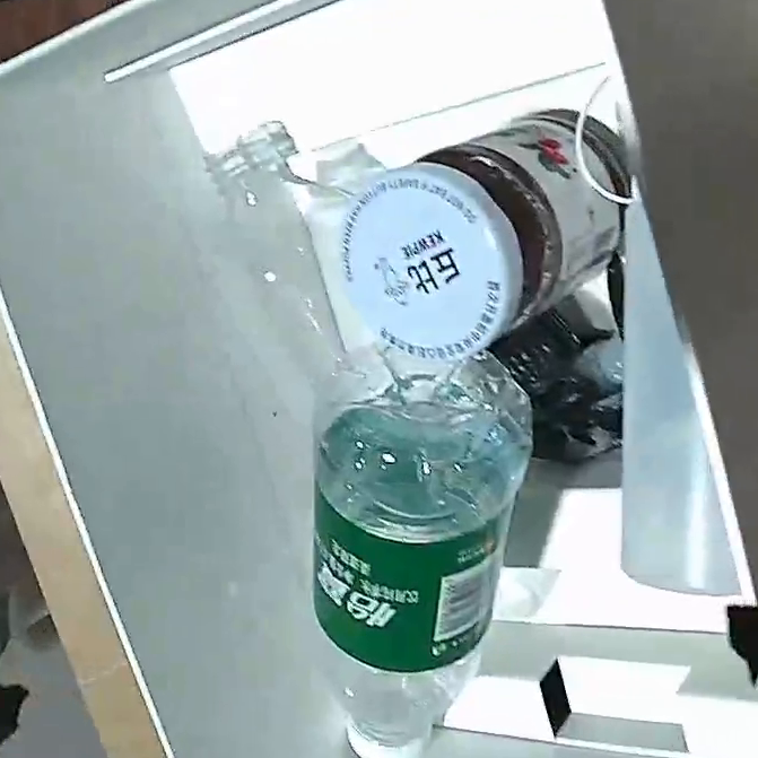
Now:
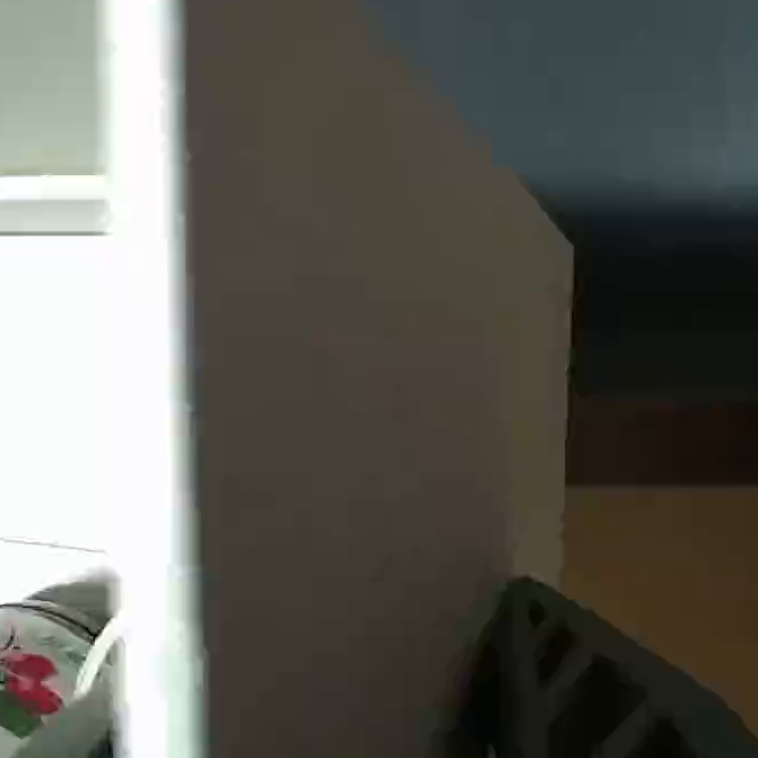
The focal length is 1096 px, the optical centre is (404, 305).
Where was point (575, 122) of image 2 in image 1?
out of view
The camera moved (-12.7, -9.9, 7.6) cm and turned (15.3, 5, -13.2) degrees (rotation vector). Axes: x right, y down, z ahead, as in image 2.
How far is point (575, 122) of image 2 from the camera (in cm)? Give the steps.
In image 1: out of view, so can't triangulate
Estimated depth ≈ 28.6 cm
